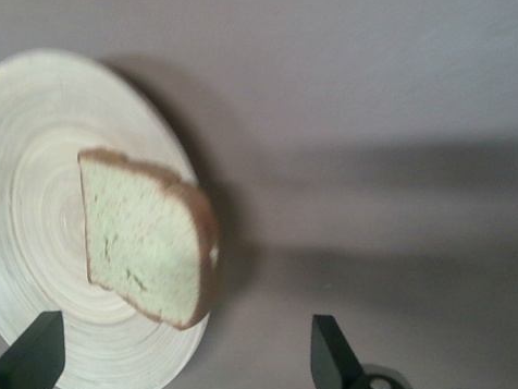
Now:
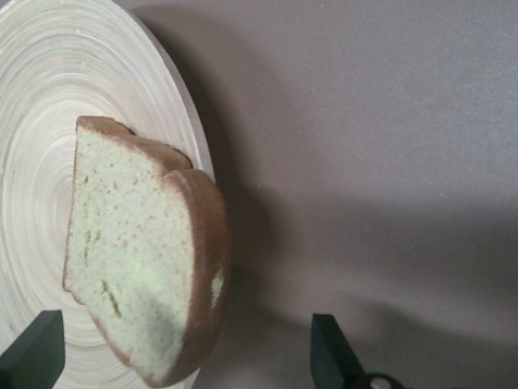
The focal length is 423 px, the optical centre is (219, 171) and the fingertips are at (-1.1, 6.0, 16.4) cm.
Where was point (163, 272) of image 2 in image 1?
[176, 253]
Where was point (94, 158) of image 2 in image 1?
[100, 182]
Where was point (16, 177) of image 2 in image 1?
[24, 203]
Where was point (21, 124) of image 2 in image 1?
[21, 161]
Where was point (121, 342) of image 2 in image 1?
[151, 307]
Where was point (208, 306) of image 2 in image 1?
[211, 268]
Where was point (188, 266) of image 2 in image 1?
[194, 245]
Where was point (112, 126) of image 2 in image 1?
[111, 156]
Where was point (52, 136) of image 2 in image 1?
[52, 167]
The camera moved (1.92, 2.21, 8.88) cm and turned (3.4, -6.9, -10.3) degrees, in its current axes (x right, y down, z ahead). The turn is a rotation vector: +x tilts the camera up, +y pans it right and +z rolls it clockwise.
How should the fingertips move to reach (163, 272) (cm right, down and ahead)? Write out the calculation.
Same point in image 1: (176, 253)
Lens distortion: small
Without the rotation = (176, 253) rotated by (-3.4, 6.9, 10.3) degrees = (210, 274)
Parallax in x = 210 - 163 = 47 px
Pixels from centre = 210 - 219 = -9 px
Depth = (focal length * move right - pixels from centre * move ahead) / parallax = (423 * 1.92 - (-9) * 8.88) / 47 = (812.16 - (-79.92)) / 47 = 892.08 / 47 = 19.0 cm
Right of the camera = (x - centre x) * depth / focal length = (163 - 219) * 19.0 / 423 = -2.5 cm
Down from the camera = (y - centre y) * depth / focal length = (272 - 171) * 19.0 / 423 = 4.5 cm
Offset = (right, down, depth) - fingertips = (-2.5, 4.5, 19.0) - (-1.1, 6.0, 16.4) = (-1.4, -1.5, 2.6) cm
Between the fingers? no
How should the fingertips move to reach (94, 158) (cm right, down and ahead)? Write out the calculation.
Same point in image 1: (100, 182)
Lens distortion: small
Without the rotation = (100, 182) rotated by (-3.4, 6.9, 10.3) degrees = (151, 190)
Parallax in x = 151 - 94 = 57 px
Pixels from centre = 151 - 219 = -68 px
Depth = (focal length * move right - pixels from centre * move ahead) / parallax = (423 * 1.92 - (-68) * 8.88) / 57 = (812.16 - (-603.84)) / 57 = 1416 / 57 = 24.8 cm
Right of the camera = (x - centre x) * depth / focal length = (94 - 219) * 24.8 / 423 = -7.3 cm
Down from the camera = (y - centre y) * depth / focal length = (158 - 171) * 24.8 / 423 = -0.8 cm
Offset = (right, down, depth) - fingertips = (-7.3, -0.8, 24.8) - (-1.1, 6.0, 16.4) = (-6.2, -6.8, 8.4) cm
Between the fingers? no
